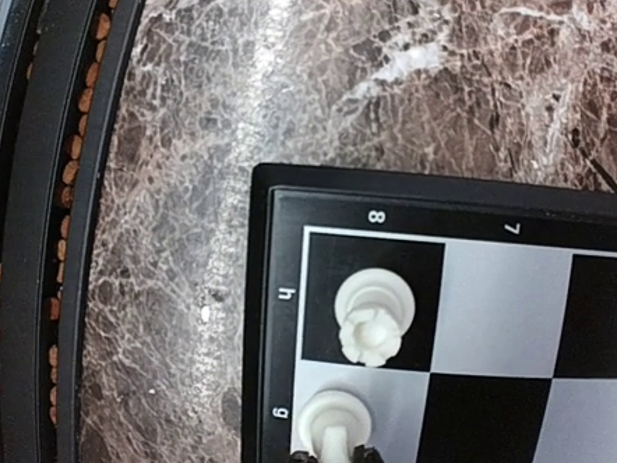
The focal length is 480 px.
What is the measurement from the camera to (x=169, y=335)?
0.14m

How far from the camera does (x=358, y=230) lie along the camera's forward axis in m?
0.11

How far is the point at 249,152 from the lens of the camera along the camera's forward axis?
129mm

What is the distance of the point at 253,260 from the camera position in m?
0.12

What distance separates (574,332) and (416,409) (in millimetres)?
43

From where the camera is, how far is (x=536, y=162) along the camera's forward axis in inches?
4.56

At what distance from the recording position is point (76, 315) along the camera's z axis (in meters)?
0.14

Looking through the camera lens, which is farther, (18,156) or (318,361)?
(18,156)

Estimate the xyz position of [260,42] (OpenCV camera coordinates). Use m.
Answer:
(-0.014, -0.052, 0.125)

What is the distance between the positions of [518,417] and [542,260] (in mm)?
41

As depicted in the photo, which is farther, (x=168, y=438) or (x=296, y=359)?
(x=168, y=438)

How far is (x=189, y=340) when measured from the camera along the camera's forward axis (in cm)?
13.7

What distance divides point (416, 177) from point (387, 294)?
0.03m

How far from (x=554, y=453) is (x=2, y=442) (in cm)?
20.2

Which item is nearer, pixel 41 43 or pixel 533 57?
pixel 533 57

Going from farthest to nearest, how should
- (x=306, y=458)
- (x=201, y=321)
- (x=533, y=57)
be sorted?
(x=201, y=321)
(x=533, y=57)
(x=306, y=458)

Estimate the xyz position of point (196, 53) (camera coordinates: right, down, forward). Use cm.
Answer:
(-3.3, -5.1, 12.9)

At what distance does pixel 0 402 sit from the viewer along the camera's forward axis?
15.6 cm

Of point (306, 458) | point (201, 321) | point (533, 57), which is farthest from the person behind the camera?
point (201, 321)

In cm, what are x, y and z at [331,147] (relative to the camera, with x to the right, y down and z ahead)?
(0.6, -2.2, 12.5)

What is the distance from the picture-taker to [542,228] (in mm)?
102

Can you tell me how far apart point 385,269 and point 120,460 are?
0.386ft

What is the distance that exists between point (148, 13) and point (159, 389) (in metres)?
0.12
